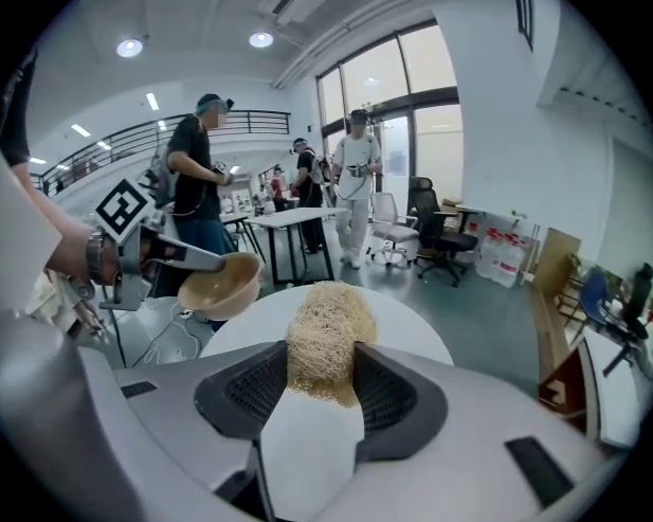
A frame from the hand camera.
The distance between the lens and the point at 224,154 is 3.2 meters.
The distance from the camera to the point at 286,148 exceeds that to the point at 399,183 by 1.1 meters.
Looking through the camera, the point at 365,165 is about 1.4 meters away.
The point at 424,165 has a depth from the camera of 2.4 meters.
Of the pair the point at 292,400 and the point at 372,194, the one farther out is the point at 372,194.
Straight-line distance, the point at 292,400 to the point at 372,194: 2.1 meters.
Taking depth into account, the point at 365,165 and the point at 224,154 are 4.0 meters apart.
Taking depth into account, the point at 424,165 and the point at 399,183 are 0.6 meters apart.
